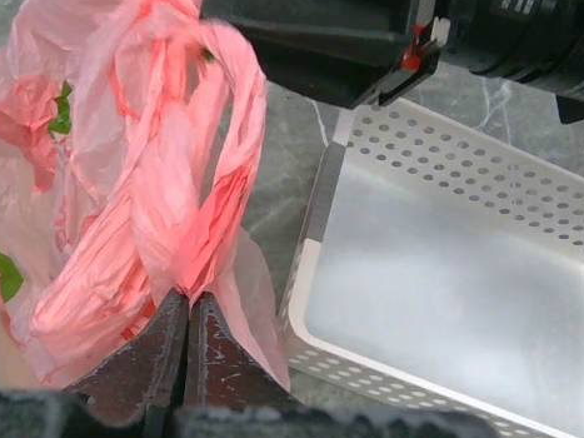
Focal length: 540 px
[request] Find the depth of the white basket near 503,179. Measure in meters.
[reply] About 0.464 meters.
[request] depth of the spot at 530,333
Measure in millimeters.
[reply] About 471 millimeters.
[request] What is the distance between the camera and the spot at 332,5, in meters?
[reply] About 0.216 meters.
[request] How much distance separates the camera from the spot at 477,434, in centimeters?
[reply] About 3.4 centimeters.
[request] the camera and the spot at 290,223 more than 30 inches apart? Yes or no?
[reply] No.
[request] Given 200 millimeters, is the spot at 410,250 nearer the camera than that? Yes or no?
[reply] No.
